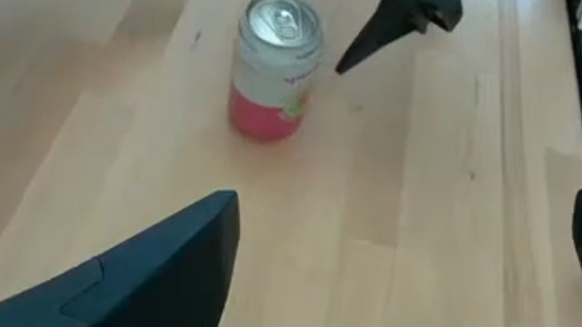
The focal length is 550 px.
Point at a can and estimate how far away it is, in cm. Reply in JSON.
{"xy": [275, 62], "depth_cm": 38.6}
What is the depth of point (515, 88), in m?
0.577
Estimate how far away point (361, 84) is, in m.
0.528
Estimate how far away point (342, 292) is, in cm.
41.2
